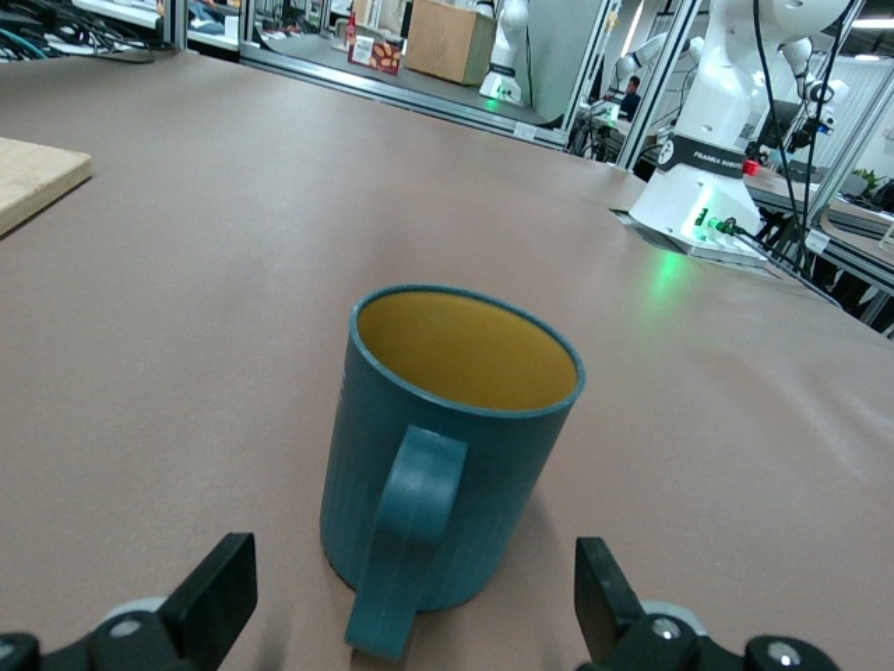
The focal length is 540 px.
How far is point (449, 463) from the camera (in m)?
0.143
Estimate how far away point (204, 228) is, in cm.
43.8
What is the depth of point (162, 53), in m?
1.148
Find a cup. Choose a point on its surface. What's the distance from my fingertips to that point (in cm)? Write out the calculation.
Where the fingertips would meet: pixel (417, 546), depth ~ 16.4 cm
Cup: pixel (461, 387), depth ~ 21.9 cm
Ahead = object depth - fingertip depth = 21.9 - 16.4 = 5.5 cm
Right of the fingertips ~ 1.5 cm
Down from the fingertips ~ -4.3 cm
Straight-line distance = sqrt(ahead**2 + right**2 + down**2) = sqrt(5.5**2 + 1.5**2 + (-4.3)**2) = 7.1 cm
